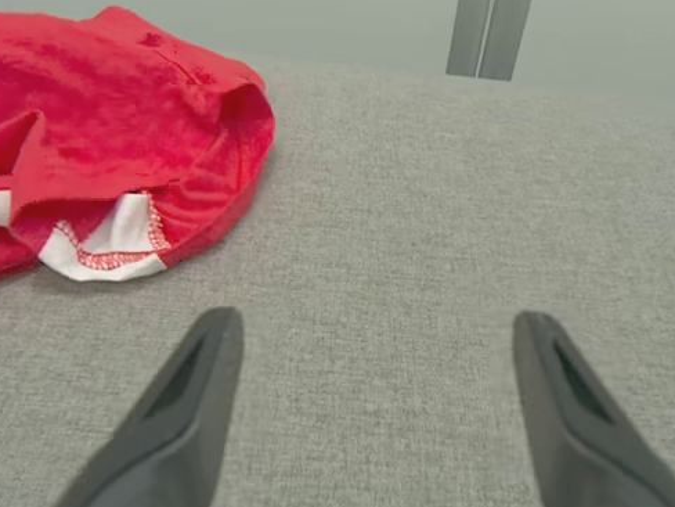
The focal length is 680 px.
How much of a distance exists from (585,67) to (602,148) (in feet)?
1.43

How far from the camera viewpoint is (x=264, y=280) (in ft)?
0.80

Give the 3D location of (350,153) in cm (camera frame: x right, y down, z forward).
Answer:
(0.7, -4.7, 32.3)

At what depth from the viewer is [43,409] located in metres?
0.20

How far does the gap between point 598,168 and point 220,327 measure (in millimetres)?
280

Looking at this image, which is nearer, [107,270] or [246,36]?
[107,270]

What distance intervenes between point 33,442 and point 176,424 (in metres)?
0.13

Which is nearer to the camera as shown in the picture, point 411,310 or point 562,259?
point 411,310

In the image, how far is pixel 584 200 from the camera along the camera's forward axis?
0.30 metres

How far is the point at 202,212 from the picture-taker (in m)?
0.27

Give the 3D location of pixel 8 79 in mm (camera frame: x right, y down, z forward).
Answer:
(-131, -69, 276)

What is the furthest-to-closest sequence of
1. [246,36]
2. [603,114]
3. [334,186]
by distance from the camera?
[246,36], [603,114], [334,186]

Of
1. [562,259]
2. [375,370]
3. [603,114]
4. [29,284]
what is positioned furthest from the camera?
[603,114]

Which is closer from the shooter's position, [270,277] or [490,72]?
[270,277]

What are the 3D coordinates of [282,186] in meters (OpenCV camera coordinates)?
(-0.023, -0.029, 0.295)

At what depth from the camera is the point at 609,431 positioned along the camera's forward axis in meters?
0.08

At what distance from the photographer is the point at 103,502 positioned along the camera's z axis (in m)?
0.07

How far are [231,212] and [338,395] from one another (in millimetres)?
90

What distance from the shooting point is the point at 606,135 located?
1.214ft

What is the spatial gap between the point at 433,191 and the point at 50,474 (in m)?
0.19

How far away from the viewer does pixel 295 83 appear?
0.39m

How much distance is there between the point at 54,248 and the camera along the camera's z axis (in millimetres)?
228

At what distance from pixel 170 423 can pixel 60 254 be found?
16.7 centimetres
